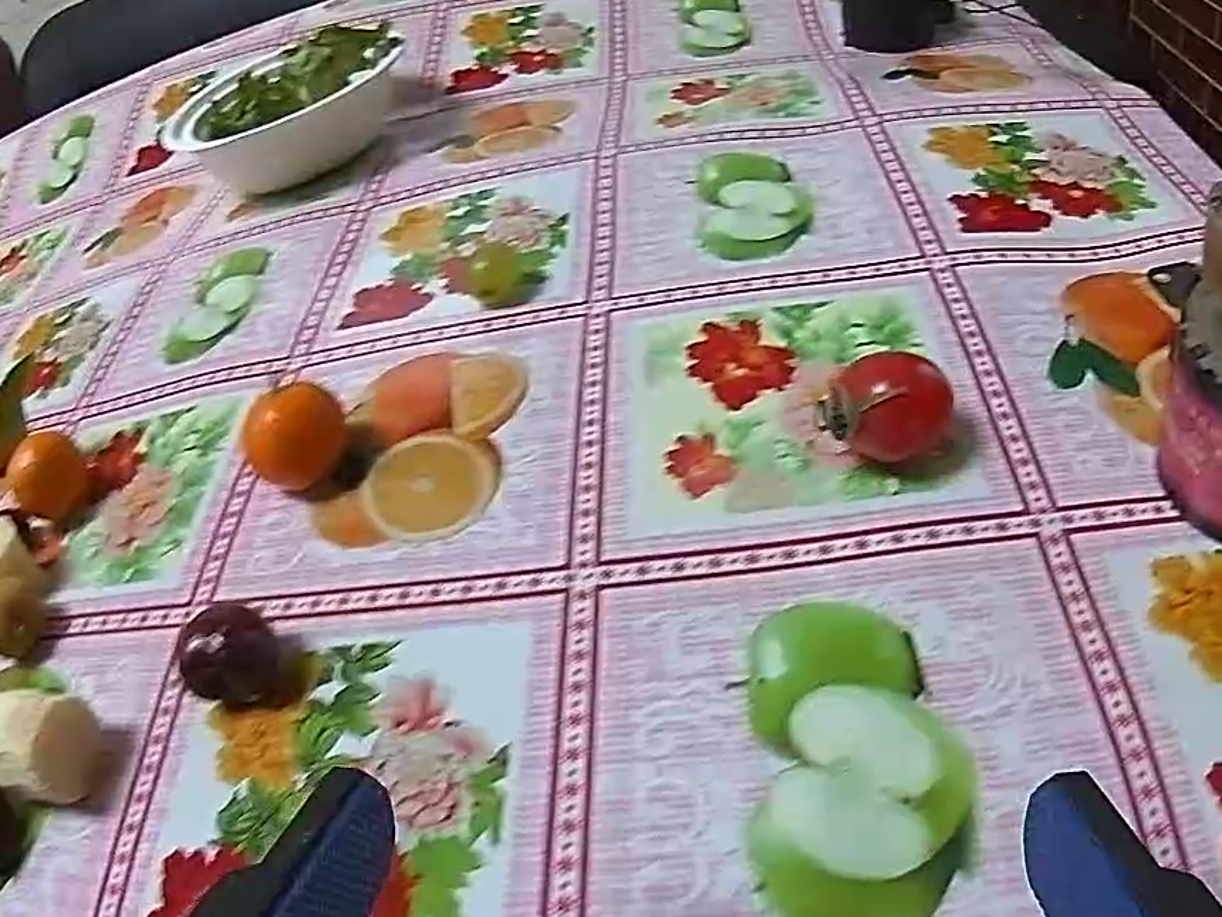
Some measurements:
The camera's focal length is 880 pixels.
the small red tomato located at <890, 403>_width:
3.5 centimeters
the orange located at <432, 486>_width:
4.3 centimeters
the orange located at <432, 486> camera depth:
25.8 centimeters
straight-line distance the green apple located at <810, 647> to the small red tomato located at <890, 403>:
6.8 centimeters
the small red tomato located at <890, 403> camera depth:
22.3 centimeters
